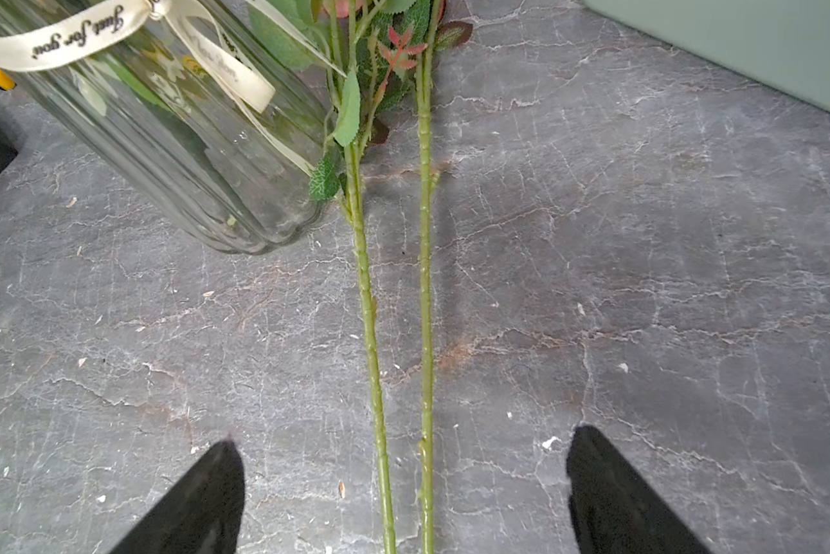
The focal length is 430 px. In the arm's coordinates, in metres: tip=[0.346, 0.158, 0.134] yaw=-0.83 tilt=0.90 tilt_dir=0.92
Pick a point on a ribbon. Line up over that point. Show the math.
Ribbon: at (104, 27)
Where the gripper would land: (455, 453)
Gap right in the image ≈ -0.089 m
Gap up in the image ≈ 0.115 m
Image right, in the arm's axes = (cos(yaw), sin(yaw)) = (cos(-0.83), sin(-0.83)) = (0.675, -0.738)
Image up, in the arm's axes = (-sin(yaw), cos(yaw)) = (0.738, 0.675)
Move = gap right × image right + gap up × image up = -0.089 × (0.675, -0.738) + 0.115 × (0.738, 0.675) = (0.025, 0.143) m
New position = tip + move = (0.346, 0.158) + (0.025, 0.143) = (0.371, 0.301) m
Distance to move = √(0.025² + 0.143²) = 0.145 m
Lined up before moving (within 0.02 m)? 0.145 ≥ 0.02, so no
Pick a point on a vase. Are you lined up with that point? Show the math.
Vase: at (163, 137)
Where the gripper would land: (455, 453)
Gap right in the image ≈ -0.105 m
Gap up in the image ≈ 0.112 m
Image right, in the arm's axes = (cos(yaw), sin(yaw)) = (cos(-0.83), sin(-0.83)) = (0.675, -0.738)
Image up, in the arm's axes = (-sin(yaw), cos(yaw)) = (0.738, 0.675)
Move = gap right × image right + gap up × image up = -0.105 × (0.675, -0.738) + 0.112 × (0.738, 0.675) = (0.012, 0.153) m
New position = tip + move = (0.346, 0.158) + (0.012, 0.153) = (0.358, 0.311) m
Distance to move = √(0.012² + 0.153²) = 0.153 m
Lined up (within 0.02 m)? 0.153 ≥ 0.02, so no
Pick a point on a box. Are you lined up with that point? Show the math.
Box: at (792, 21)
Where the gripper would land: (455, 453)
Gap right in the image ≈ 0.159 m
Gap up in the image ≈ 0.162 m
Image right, in the arm's axes = (cos(yaw), sin(yaw)) = (cos(-0.83), sin(-0.83)) = (0.675, -0.738)
Image up, in the arm's axes = (-sin(yaw), cos(yaw)) = (0.738, 0.675)
Move = gap right × image right + gap up × image up = 0.159 × (0.675, -0.738) + 0.162 × (0.738, 0.675) = (0.227, -0.008) m
New position = tip + move = (0.346, 0.158) + (0.227, -0.008) = (0.573, 0.150) m
Distance to move = √(0.227² + (-0.008)²) = 0.227 m
Lined up (within 0.02 m)? 0.227 ≥ 0.02, so no
